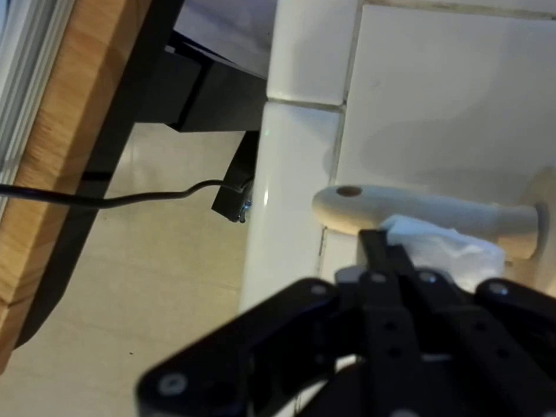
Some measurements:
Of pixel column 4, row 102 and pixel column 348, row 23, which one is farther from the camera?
pixel column 4, row 102
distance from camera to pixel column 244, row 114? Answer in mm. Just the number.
758
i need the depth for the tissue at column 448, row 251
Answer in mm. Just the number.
150
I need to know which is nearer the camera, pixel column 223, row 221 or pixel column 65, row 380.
pixel column 223, row 221
